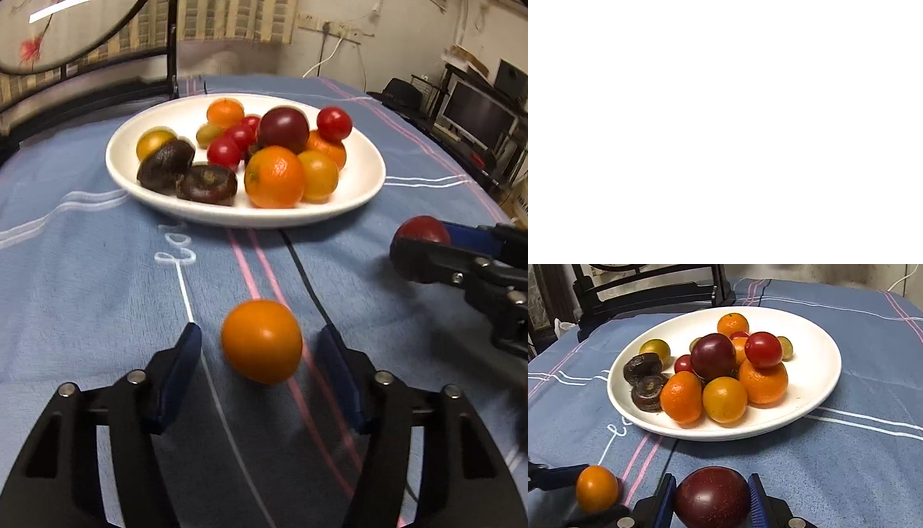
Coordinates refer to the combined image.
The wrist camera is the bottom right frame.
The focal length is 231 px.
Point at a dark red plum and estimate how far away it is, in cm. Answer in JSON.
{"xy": [713, 503], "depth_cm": 10.2}
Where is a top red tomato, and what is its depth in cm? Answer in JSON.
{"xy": [763, 350], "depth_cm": 16.6}
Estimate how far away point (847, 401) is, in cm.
19.8
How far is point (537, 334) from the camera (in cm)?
136.3
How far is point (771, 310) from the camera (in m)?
0.298
